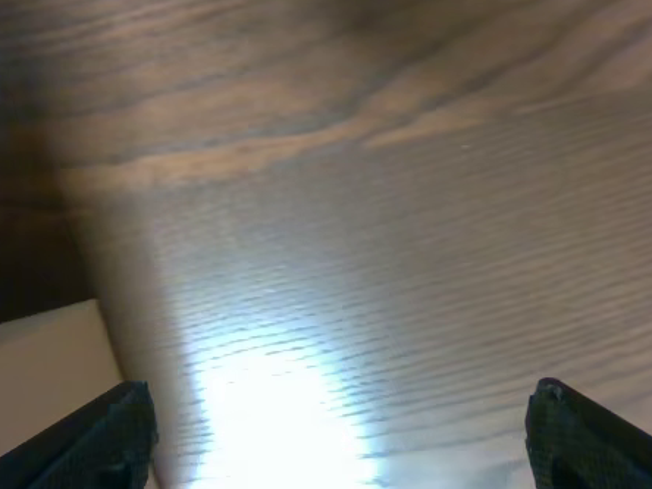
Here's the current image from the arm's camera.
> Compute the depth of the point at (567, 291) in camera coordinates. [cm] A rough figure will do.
24
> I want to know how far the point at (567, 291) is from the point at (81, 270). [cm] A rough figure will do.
25
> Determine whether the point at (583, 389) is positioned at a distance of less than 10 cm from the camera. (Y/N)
N
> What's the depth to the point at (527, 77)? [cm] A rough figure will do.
23
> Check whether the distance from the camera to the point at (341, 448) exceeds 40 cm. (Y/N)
N
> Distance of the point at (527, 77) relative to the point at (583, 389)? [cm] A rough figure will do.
16
